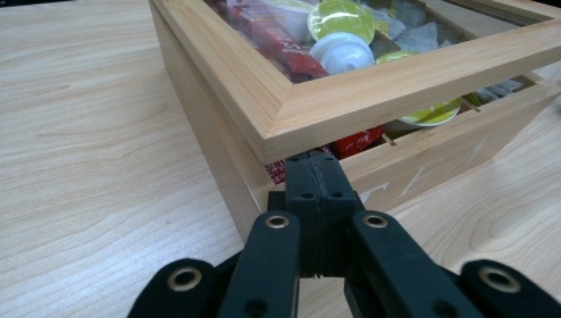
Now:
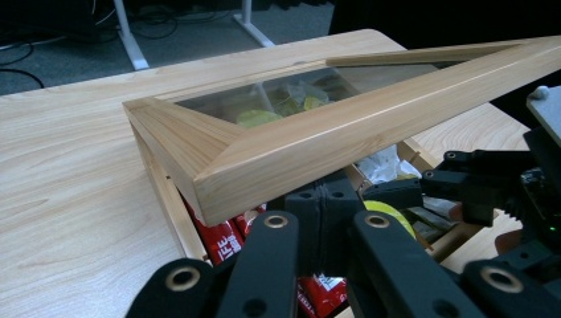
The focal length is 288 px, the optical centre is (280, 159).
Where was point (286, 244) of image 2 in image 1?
on the gripper
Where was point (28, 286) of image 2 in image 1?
[47, 151]
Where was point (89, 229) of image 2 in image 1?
[107, 111]
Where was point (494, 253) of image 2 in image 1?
[548, 164]
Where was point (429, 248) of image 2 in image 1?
[475, 108]
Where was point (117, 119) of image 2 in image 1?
[141, 28]
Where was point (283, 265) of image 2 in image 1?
on the gripper
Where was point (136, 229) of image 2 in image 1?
[154, 114]
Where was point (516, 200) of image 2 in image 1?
out of view
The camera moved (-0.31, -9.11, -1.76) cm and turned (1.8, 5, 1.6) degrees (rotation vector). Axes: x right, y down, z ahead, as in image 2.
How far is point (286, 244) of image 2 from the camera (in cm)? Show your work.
Match in image 1: it moves with the camera, so can't triangulate
Depth: about 6.3 cm
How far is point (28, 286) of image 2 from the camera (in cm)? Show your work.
Match in image 1: (47, 151)
Lens distortion: small
With the camera's turn undone = (47, 151) rotated by (-1.8, -5, -1.6) degrees = (2, 167)
Shift in y = 167 - 286 = -119 px
Pixels from centre = 167 - 159 = 8 px
Depth = (focal length * move down - pixels from centre * move ahead) / shift = (288 * (-9.11) - 8 * (-1.76)) / (-119) = (-2623.68 - (-14.08)) / (-119) = -2609.6 / (-119) = 21.9 cm
